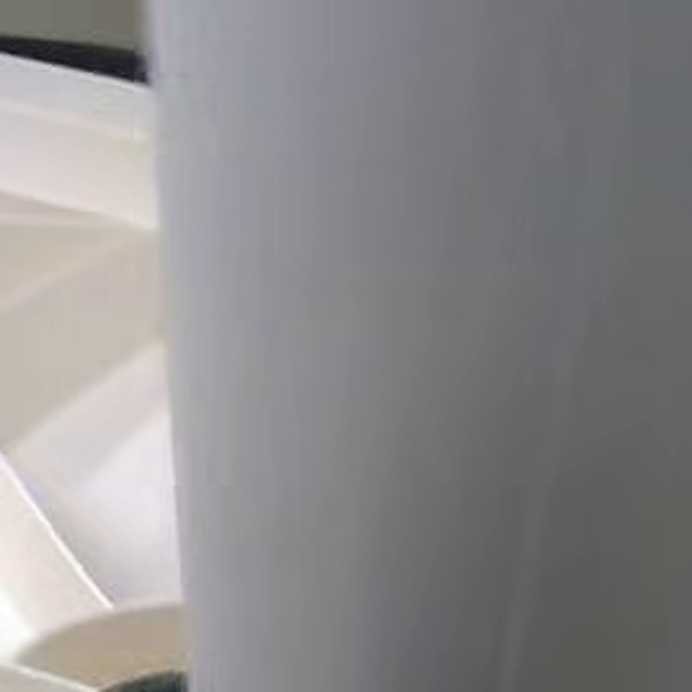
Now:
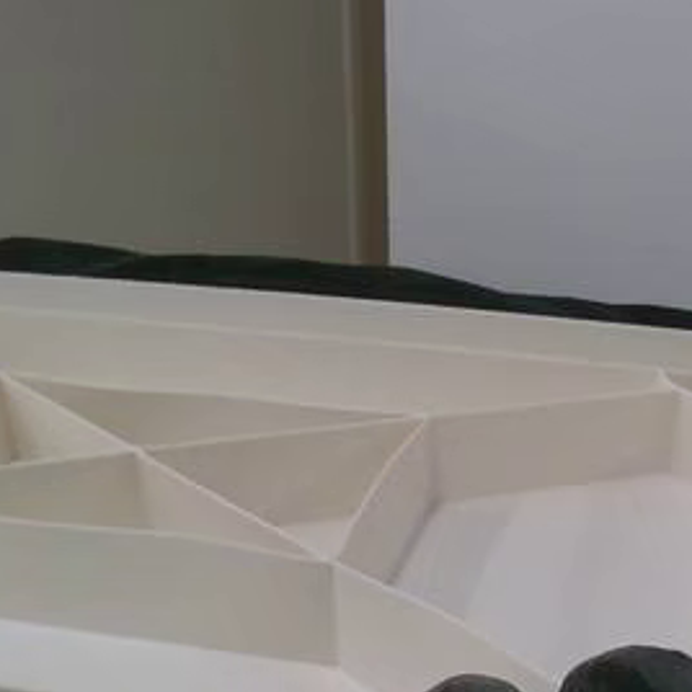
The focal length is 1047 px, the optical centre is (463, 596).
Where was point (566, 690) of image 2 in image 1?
on the gripper
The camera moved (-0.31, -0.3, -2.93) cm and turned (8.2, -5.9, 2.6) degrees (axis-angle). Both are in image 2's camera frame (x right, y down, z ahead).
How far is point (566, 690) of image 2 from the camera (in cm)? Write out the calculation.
Match in image 1: it moves with the camera, so can't triangulate
Depth by eye ≈ 9.7 cm
